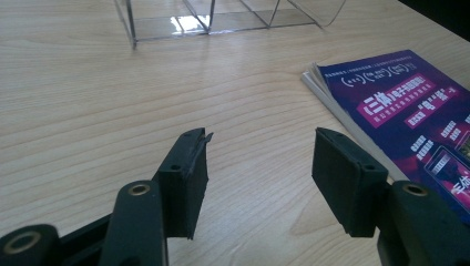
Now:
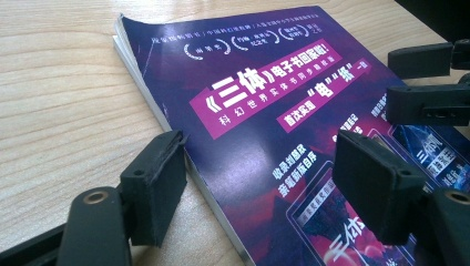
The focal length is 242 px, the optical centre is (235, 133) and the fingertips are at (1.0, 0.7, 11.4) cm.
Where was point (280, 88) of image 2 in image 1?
[401, 104]
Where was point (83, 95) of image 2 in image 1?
[294, 106]
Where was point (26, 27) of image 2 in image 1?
[253, 70]
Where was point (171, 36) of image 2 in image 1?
[332, 72]
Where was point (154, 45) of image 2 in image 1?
[328, 78]
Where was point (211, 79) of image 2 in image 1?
[361, 97]
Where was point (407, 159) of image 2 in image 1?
out of view
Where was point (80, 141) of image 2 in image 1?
[303, 128]
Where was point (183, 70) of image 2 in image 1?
[346, 92]
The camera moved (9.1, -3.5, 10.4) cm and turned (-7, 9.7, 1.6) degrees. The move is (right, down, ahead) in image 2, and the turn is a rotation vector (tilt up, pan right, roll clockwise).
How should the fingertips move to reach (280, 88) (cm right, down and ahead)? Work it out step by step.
In image 1: (401, 104)
Lens distortion: small
With the camera's turn undone = (401, 104) rotated by (7, -9.7, -1.6) degrees = (348, 74)
Disparity in x = 348 - 280 = 68 px
Pixels from centre = 348 - 235 = 113 px
Depth = (focal length · move right - pixels from centre · move ahead) / disparity = (242 · 9.1 - 113 · 10.4) / 68 = (2202.2 - 1175.2) / 68 = 1027 / 68 = 15.1 cm
Right of the camera = (x - centre x) · depth / focal length = (280 - 235) · 15.1 / 242 = 2.8 cm
Down from the camera = (y - centre y) · depth / focal length = (88 - 133) · 15.1 / 242 = -2.8 cm
From the fingertips = (right, down, depth) - fingertips = (2.8, -2.8, 15.1) - (1.0, 0.7, 11.4) = (1.8, -3.5, 3.7) cm
Between the fingers? no
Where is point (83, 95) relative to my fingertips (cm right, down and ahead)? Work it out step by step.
In image 1: (294, 106)
Lens distortion: small
With the camera's turn undone = (294, 106) rotated by (7, -9.7, -1.6) degrees = (252, 75)
Disparity in x = 252 - 83 = 169 px
Pixels from centre = 252 - 235 = 17 px
Depth = (focal length · move right - pixels from centre · move ahead) / disparity = (242 · 9.1 - 17 · 10.4) / 169 = (2202.2 - 176.8) / 169 = 2025.4 / 169 = 12.0 cm
Right of the camera = (x - centre x) · depth / focal length = (83 - 235) · 12.0 / 242 = -7.5 cm
Down from the camera = (y - centre y) · depth / focal length = (95 - 133) · 12.0 / 242 = -1.9 cm
From the fingertips = (right, down, depth) - fingertips = (-7.5, -1.9, 12.0) - (1.0, 0.7, 11.4) = (-8.5, -2.6, 0.6) cm
Between the fingers? no
